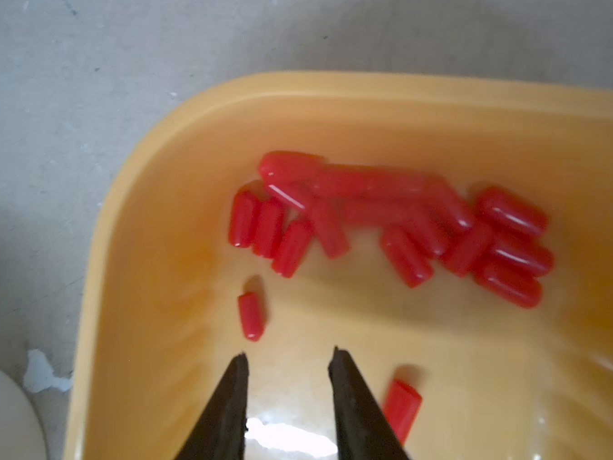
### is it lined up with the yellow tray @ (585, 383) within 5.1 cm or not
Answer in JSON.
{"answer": false}

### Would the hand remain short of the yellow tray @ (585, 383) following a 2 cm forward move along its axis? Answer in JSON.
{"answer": false}

